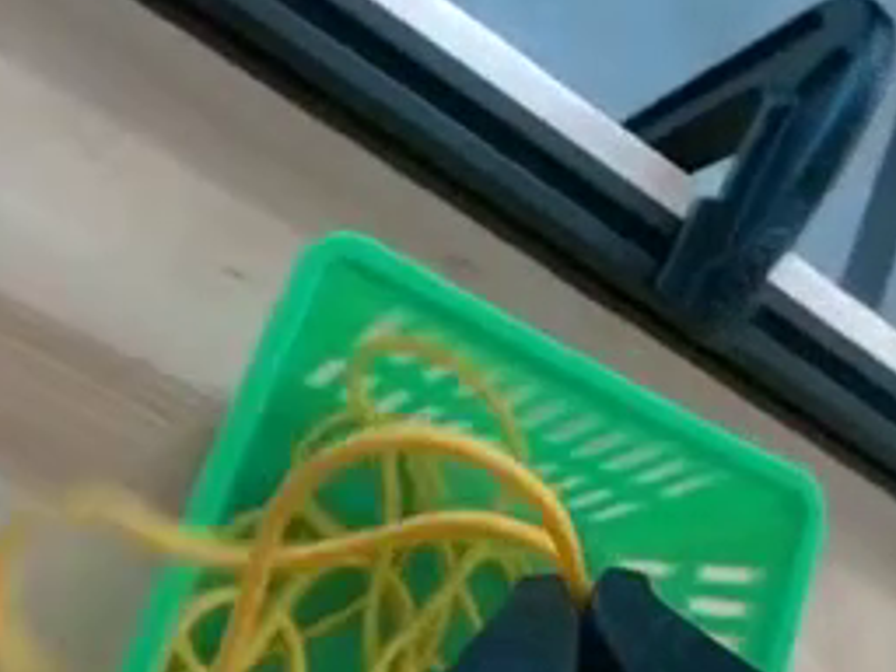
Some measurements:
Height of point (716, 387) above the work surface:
0 cm.
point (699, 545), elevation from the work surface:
3 cm.
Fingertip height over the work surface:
13 cm.
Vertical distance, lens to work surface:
23 cm.
